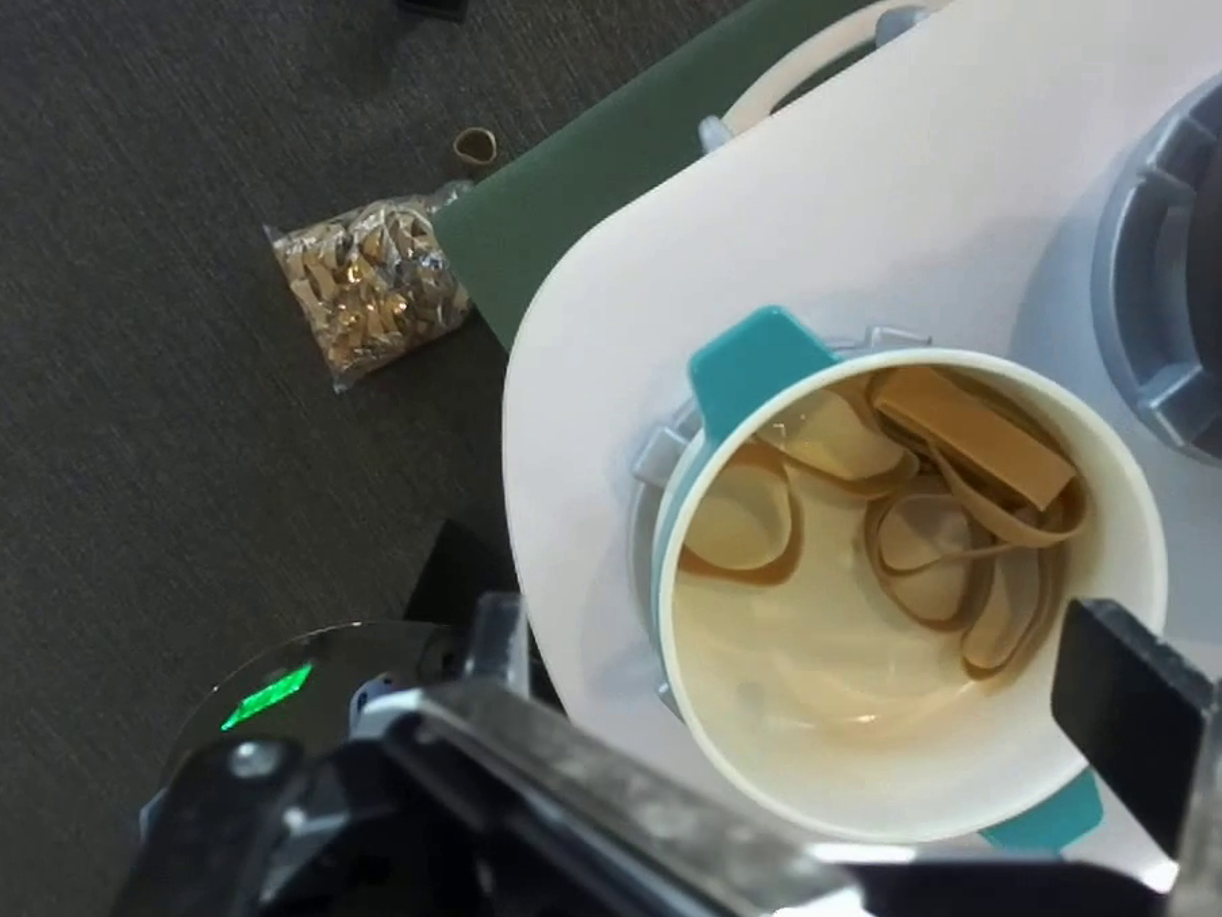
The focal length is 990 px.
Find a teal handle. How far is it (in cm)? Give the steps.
Position in the image: (764, 356)
Endpoints: (697, 403), (806, 330)
Apparent span = √((806 - 697)² + (403 - 330)²) = 131 px
Physical span ≈ 3.0 cm
Distance = focal length × physical span / apparent span = 990 × 3.0 / 131 = 22.7 cm
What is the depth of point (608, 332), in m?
0.307
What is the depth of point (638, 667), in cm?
32.9
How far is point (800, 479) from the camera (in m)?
0.264
